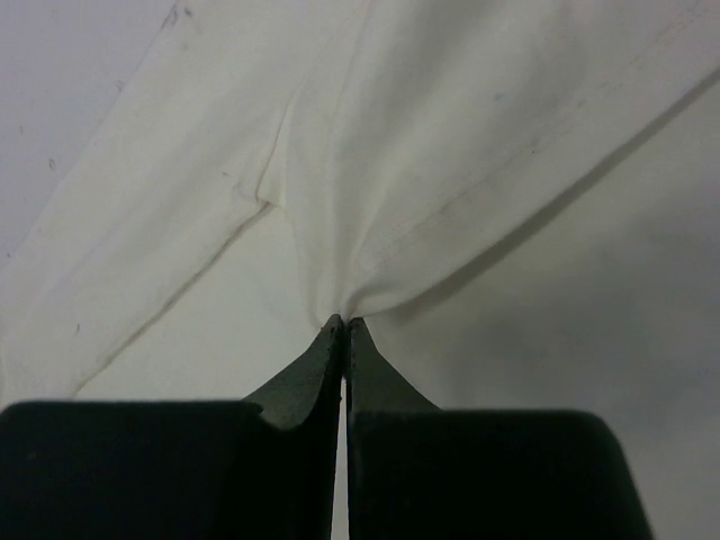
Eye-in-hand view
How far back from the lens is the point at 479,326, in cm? 15.5 cm
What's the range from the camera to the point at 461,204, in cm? 14.4 cm
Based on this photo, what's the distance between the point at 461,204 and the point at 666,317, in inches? 2.7 in
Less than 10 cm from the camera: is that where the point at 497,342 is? Nope
